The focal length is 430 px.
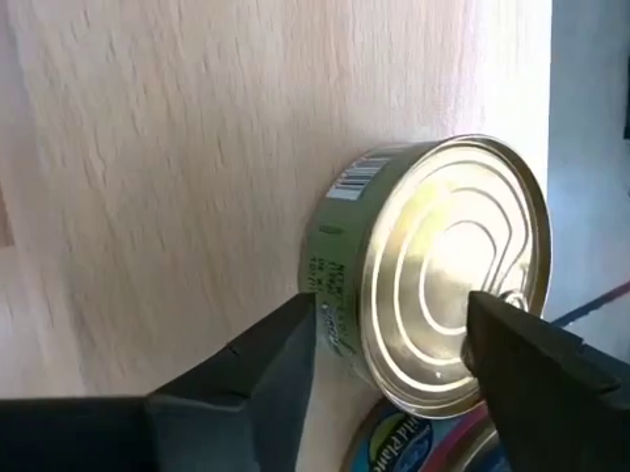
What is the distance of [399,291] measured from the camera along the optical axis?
0.11m

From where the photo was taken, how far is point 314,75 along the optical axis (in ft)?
0.43

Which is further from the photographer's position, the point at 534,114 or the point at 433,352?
the point at 534,114

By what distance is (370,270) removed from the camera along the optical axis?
10.9cm

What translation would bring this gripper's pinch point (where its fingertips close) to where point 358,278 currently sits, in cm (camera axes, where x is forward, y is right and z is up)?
(0.2, -1.0, 0.8)

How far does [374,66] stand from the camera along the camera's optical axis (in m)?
0.14

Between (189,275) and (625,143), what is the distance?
9.814 feet

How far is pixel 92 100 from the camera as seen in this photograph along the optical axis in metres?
0.10

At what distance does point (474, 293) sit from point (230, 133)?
78mm

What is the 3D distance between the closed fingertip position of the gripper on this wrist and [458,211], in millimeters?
36

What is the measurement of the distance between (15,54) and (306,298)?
0.08 m

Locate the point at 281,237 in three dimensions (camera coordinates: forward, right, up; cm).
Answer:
(13.2, -1.0, -0.1)

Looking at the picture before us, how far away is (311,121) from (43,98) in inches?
2.67

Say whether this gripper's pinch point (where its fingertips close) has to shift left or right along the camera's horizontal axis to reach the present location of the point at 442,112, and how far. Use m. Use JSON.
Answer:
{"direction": "right", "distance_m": 0.028}

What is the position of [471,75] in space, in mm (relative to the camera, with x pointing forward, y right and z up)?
(165, 63, 64)

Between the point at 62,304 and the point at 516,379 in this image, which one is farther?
the point at 62,304

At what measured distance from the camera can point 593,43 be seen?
2.10 metres

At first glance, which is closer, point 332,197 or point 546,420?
point 546,420

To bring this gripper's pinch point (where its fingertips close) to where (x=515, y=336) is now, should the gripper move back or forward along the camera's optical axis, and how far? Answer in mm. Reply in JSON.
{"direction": "back", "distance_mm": 30}

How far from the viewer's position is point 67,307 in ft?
0.35

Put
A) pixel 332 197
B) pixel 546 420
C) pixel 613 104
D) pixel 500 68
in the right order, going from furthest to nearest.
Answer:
pixel 613 104 → pixel 500 68 → pixel 332 197 → pixel 546 420

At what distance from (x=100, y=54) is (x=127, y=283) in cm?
5.5

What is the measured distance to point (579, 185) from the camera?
2.17 metres

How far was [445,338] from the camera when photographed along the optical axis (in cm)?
12.5

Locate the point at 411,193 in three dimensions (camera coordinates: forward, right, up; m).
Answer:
(0.113, 0.026, 0.011)

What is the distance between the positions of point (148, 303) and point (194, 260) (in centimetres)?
1.6

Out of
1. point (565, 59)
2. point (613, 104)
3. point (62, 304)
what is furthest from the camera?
point (613, 104)
